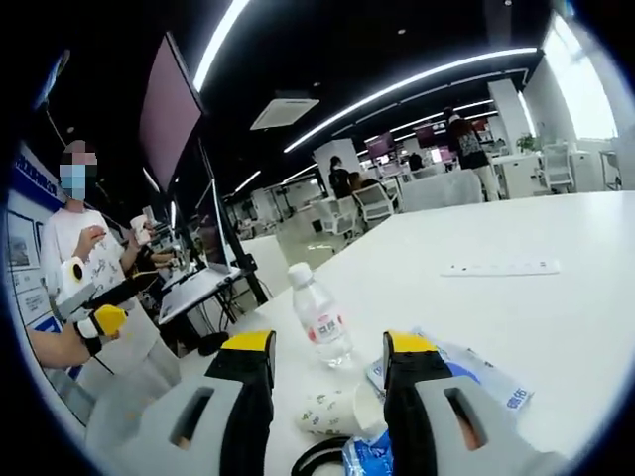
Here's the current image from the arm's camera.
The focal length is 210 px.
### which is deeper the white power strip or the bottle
white power strip

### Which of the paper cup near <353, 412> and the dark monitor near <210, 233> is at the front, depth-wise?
paper cup

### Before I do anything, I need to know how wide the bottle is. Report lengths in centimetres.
5.6

